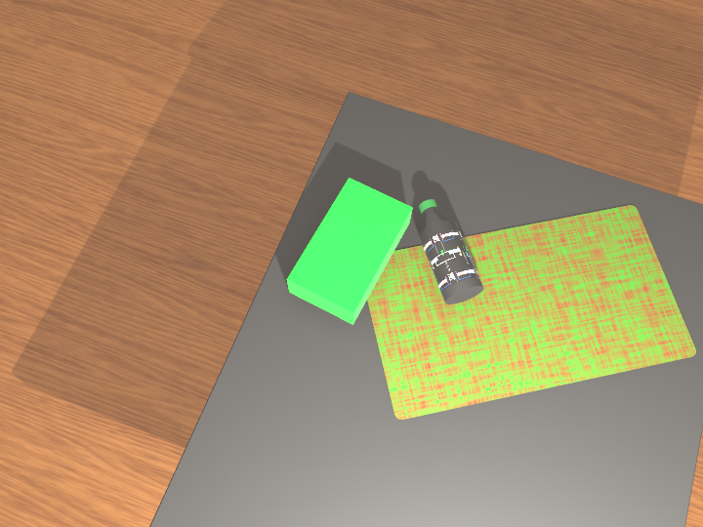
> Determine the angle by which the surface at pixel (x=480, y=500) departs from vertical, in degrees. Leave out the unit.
90
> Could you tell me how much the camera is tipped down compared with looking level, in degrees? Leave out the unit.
67
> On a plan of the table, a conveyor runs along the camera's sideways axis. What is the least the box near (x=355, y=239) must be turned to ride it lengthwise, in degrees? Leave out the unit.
62
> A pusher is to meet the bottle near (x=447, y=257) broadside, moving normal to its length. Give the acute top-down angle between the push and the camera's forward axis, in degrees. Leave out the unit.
72
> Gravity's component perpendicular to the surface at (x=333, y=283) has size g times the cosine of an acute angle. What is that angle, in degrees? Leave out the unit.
0
